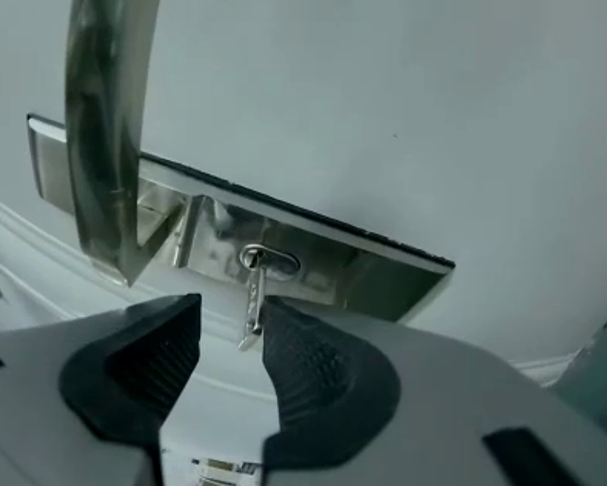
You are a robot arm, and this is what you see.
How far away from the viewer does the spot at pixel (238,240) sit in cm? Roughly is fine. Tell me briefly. Around 13 cm.
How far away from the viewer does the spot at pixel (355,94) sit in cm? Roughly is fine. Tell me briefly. Around 9 cm.
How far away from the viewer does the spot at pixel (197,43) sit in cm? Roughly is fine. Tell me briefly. Around 7 cm.
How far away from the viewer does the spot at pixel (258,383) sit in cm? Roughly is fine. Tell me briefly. Around 25 cm.
